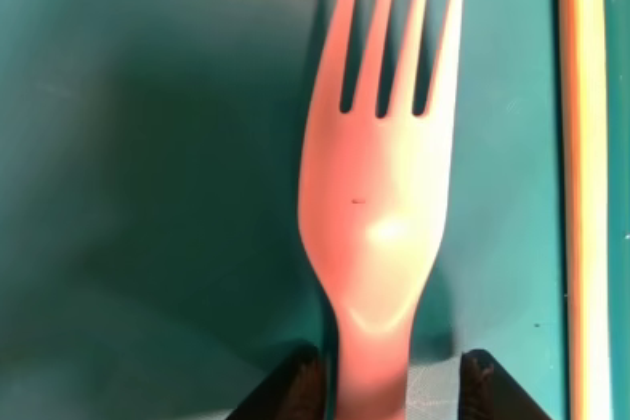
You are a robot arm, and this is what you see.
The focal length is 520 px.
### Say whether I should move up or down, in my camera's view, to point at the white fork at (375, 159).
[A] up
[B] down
A

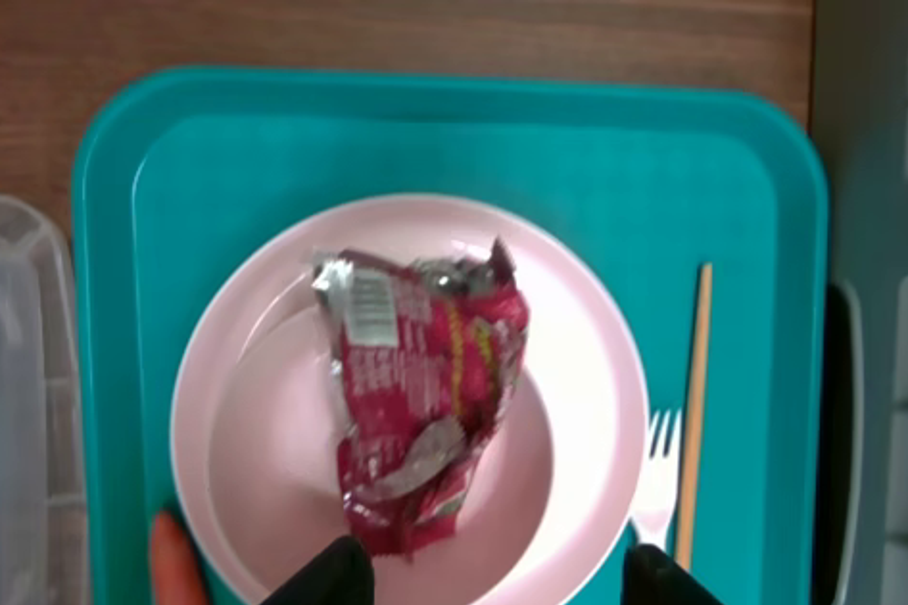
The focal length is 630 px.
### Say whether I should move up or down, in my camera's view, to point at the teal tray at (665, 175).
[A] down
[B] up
B

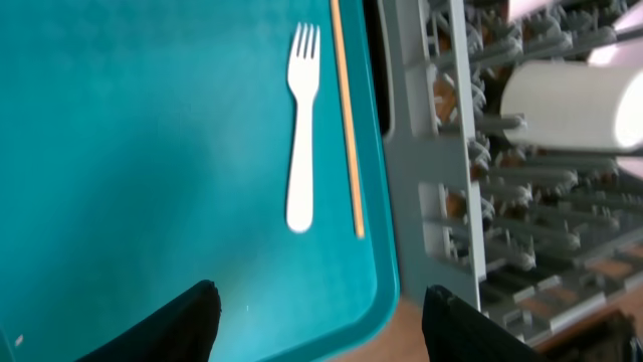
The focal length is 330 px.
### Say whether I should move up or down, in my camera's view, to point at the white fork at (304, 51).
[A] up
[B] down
A

